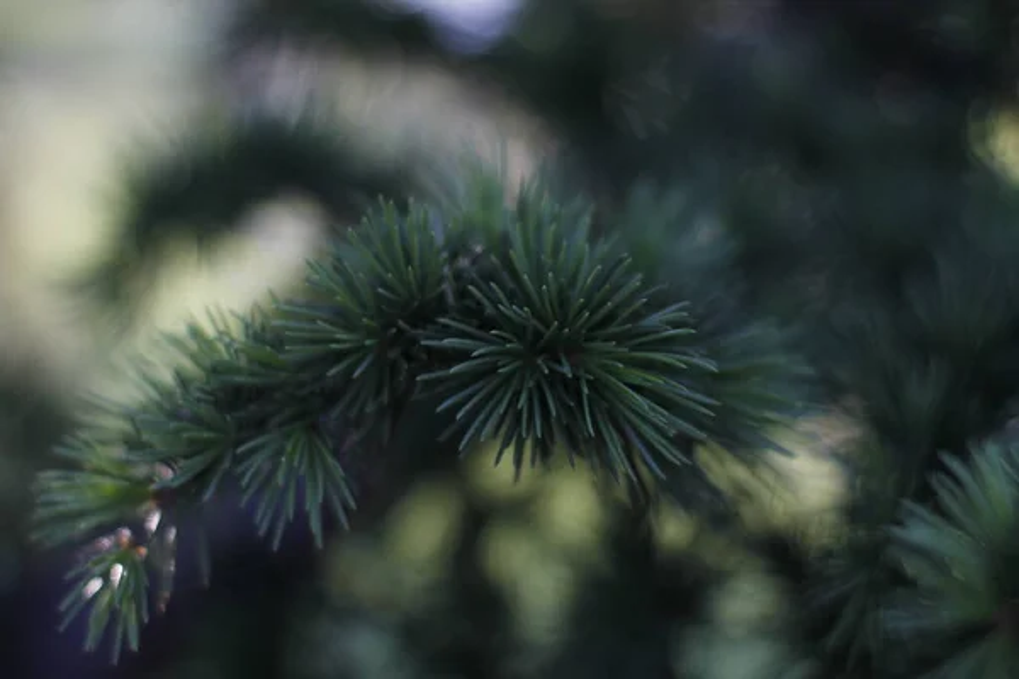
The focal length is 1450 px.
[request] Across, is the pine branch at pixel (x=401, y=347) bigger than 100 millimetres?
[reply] Nope.
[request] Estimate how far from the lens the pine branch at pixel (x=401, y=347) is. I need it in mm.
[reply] It's 282 millimetres away.
